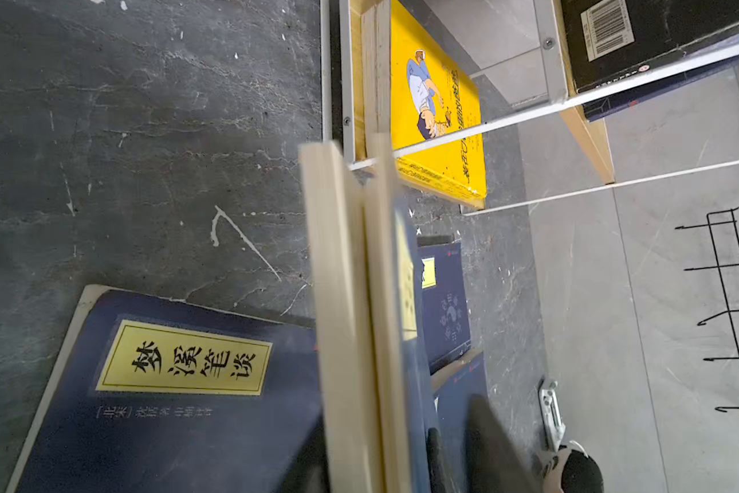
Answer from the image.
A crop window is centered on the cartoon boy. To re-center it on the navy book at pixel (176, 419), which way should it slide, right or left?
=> Left.
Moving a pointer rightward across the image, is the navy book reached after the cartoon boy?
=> No.
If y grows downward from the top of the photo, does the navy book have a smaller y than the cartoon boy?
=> No.
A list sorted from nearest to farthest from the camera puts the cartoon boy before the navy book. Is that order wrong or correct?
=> Wrong.
